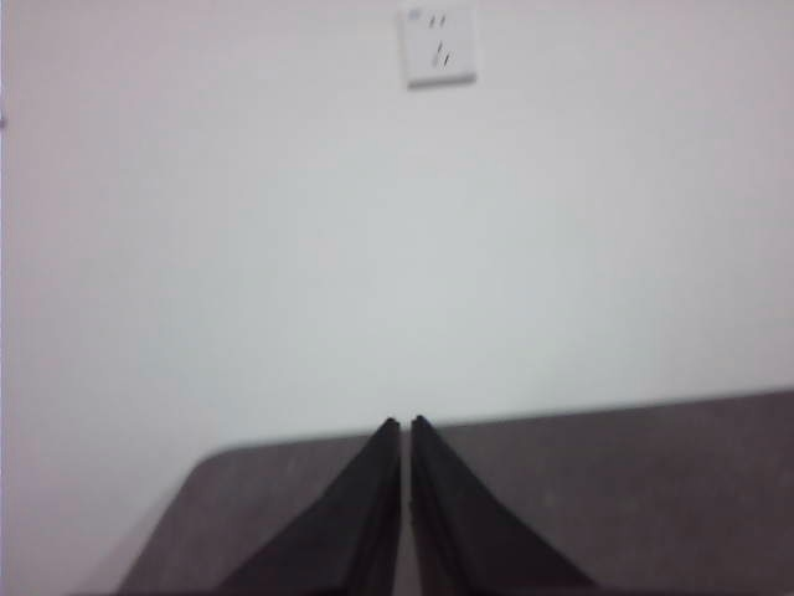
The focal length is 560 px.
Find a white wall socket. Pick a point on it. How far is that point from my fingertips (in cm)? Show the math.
Where the fingertips would meet: pixel (410, 434), depth: about 12.3 cm
White wall socket: pixel (439, 45), depth: about 68.1 cm
Ahead = object depth - fingertip depth = 68.1 - 12.3 = 55.8 cm
Right of the fingertips: about 3.9 cm
Down from the fingertips: about -33.5 cm
Straight-line distance = sqrt(ahead^2 + right^2 + down^2) = sqrt(55.8^2 + 3.9^2 + (-33.5)^2) = 65.2 cm
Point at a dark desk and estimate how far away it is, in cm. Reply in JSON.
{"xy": [646, 478], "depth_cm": 63.6}
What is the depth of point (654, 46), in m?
0.694
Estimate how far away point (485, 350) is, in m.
0.760
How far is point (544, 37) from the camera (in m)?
0.686
